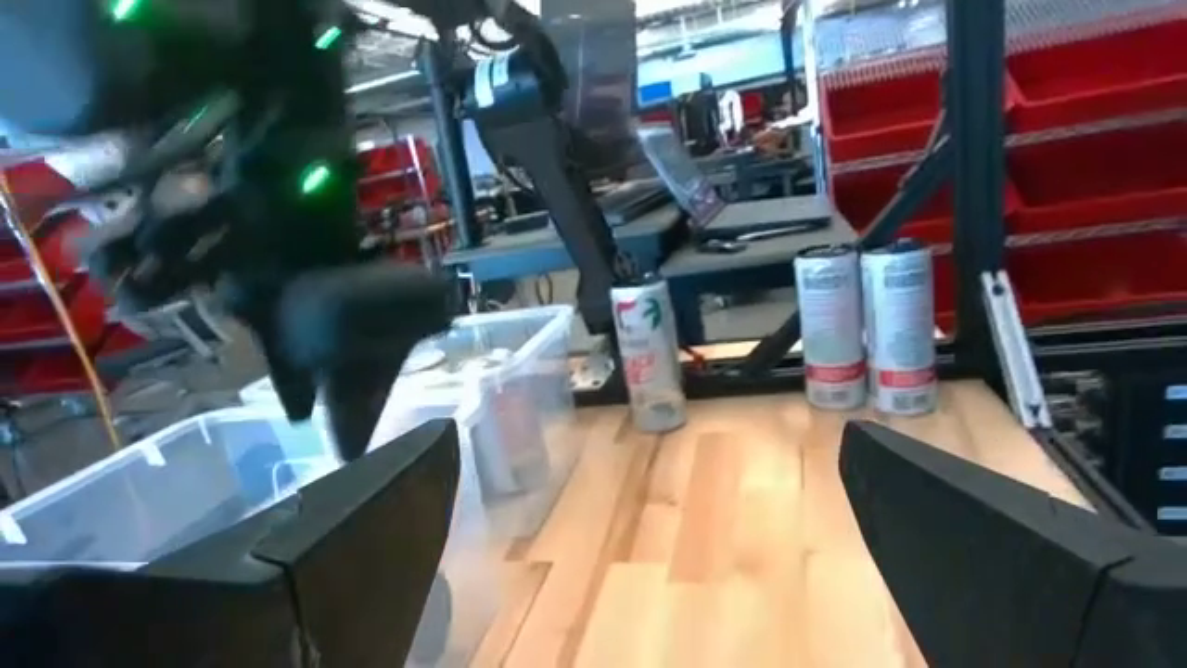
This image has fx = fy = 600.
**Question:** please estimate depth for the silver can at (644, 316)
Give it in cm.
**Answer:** approx. 58.5 cm

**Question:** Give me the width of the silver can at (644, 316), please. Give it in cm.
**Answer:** approx. 5.8 cm

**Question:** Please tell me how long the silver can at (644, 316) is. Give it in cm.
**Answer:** approx. 15.1 cm

